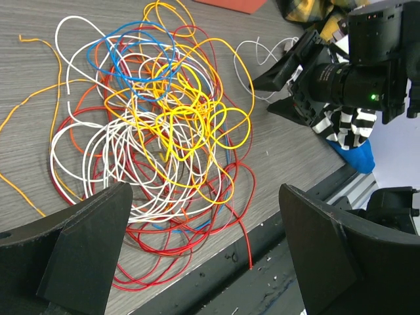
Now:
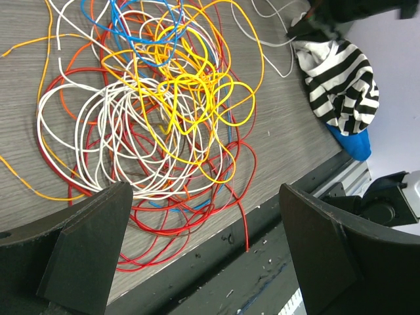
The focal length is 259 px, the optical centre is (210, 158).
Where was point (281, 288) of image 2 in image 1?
[288, 305]
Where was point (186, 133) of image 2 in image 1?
[184, 159]
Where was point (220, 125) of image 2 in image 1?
[218, 148]
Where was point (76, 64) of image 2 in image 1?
[84, 105]
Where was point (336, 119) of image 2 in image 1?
[336, 134]
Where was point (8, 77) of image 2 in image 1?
[26, 121]
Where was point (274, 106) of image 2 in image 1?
[271, 127]
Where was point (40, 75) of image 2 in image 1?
[52, 117]
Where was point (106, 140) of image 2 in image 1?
[111, 170]
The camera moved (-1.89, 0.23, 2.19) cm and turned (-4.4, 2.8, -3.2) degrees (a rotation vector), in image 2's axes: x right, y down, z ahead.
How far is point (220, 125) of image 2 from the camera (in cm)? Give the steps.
In image 1: (218, 148)
Lens distortion: small
Without the rotation = (218, 148) rotated by (4.4, -2.8, 3.2) degrees = (206, 128)
Shift in x = 206 - 220 = -14 px
Pixels from centre = 206 - 210 = -4 px
Depth = (focal length * move right - pixels from centre * move ahead) / shift = (259 * (-1.89) - (-4) * 2.19) / (-14) = (-489.51 - (-8.76)) / (-14) = -480.75 / (-14) = 34.3 cm
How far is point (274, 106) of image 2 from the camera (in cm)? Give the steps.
In image 1: (271, 127)
Lens distortion: small
Without the rotation = (271, 127) rotated by (4.4, -2.8, 3.2) degrees = (261, 110)
Shift in x = 261 - 274 = -13 px
Pixels from centre = 261 - 210 = 51 px
Depth = (focal length * move right - pixels from centre * move ahead) / shift = (259 * (-1.89) - 51 * 2.19) / (-13) = (-489.51 - 111.69) / (-13) = -601.2 / (-13) = 46.2 cm
